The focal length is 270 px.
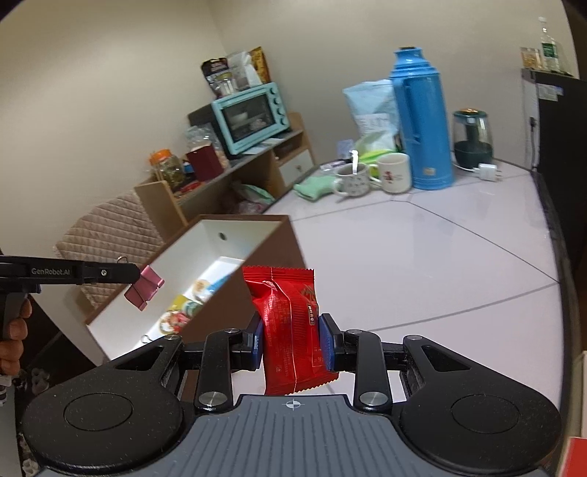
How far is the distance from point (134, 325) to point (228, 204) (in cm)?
112.2

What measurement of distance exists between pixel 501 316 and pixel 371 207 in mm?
395

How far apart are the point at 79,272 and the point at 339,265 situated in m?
0.413

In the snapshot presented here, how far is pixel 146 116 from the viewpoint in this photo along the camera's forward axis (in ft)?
3.579

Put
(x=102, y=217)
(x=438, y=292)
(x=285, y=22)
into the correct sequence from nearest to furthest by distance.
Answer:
(x=438, y=292) → (x=102, y=217) → (x=285, y=22)

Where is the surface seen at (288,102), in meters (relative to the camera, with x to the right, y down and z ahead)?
(-0.028, -0.860, 1.394)

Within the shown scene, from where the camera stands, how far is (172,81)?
1.147 meters

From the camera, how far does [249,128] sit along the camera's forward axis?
1.289m

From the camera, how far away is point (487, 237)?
0.416 metres

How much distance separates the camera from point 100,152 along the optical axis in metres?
0.953

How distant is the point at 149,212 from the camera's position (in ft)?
3.627

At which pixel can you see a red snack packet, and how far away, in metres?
[291,330], 0.126 metres

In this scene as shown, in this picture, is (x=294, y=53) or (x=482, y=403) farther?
(x=294, y=53)

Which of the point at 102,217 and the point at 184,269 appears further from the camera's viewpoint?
the point at 102,217

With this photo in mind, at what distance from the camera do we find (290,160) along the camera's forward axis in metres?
1.425

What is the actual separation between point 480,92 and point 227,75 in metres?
1.275

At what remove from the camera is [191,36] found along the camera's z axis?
1.142 meters

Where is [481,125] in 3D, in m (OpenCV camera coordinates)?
(0.489, -0.336, 0.533)

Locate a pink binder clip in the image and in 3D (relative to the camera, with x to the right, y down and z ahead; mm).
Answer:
[143,287], at (-147, 33, 239)
